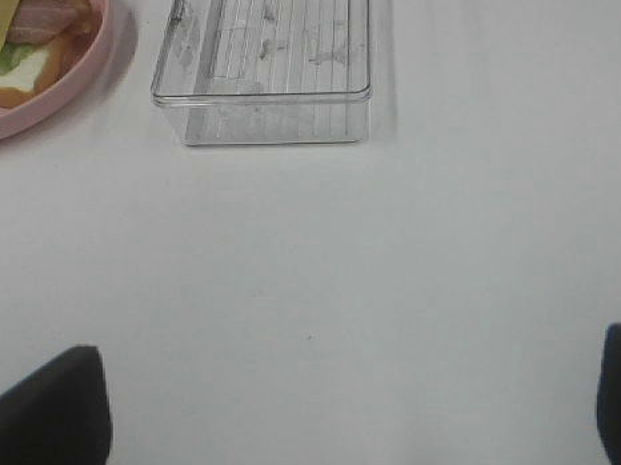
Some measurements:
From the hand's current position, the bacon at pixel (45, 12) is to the left.
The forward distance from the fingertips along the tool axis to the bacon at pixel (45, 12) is 38.4 centimetres.
